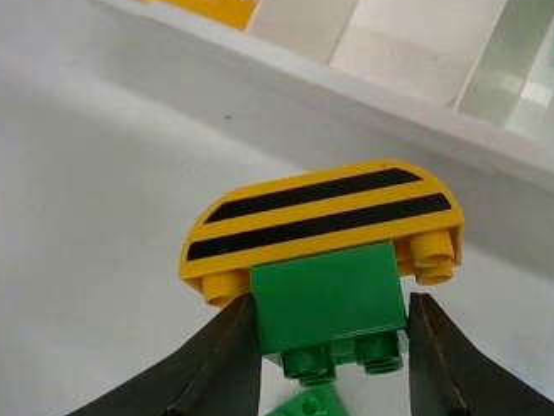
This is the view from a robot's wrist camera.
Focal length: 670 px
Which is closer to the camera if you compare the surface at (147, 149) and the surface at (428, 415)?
the surface at (428, 415)
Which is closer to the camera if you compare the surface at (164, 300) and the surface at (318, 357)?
the surface at (318, 357)
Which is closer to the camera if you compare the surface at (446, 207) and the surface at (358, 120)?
the surface at (446, 207)
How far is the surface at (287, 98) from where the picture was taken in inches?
around 12.4 inches
